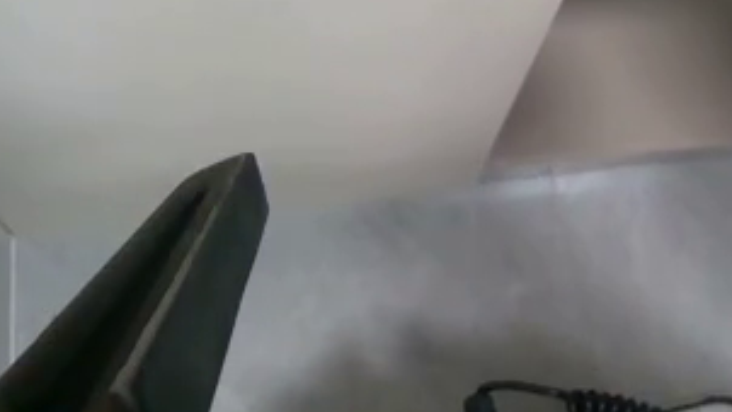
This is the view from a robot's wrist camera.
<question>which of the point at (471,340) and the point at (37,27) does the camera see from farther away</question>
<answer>the point at (471,340)</answer>
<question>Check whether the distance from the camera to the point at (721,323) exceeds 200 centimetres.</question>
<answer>no</answer>
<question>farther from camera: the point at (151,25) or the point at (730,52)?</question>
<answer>the point at (730,52)</answer>
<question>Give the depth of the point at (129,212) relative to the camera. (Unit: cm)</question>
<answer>72.2 centimetres</answer>
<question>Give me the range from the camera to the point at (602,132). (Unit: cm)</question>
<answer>77.1 centimetres</answer>
